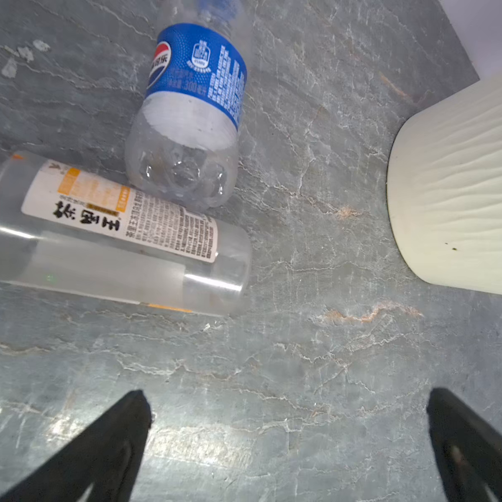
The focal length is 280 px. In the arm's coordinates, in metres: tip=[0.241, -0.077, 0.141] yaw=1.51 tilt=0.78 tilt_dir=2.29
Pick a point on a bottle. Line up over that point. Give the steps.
Bottle: at (49, 227)
Spot straight below the gripper: (173, 332)
Gap right in the image ~ -0.067 m
Gap up in the image ~ 0.061 m
Image right, in the arm's axes = (cos(yaw), sin(yaw)) = (cos(1.51), sin(1.51)) = (0.061, 0.998)
Image up, in the arm's axes = (-sin(yaw), cos(yaw)) = (-0.998, 0.061)
Move = gap right * image right + gap up * image up = -0.067 * (0.061, 0.998) + 0.061 * (-0.998, 0.061) = (-0.065, -0.063) m
Target = tip + move = (0.241, -0.077) + (-0.065, -0.063) = (0.176, -0.140) m
Distance to move = sqrt((-0.065)**2 + (-0.063)**2) = 0.091 m
Lined up before moving (within 0.02 m)? 0.091 >= 0.02, so no
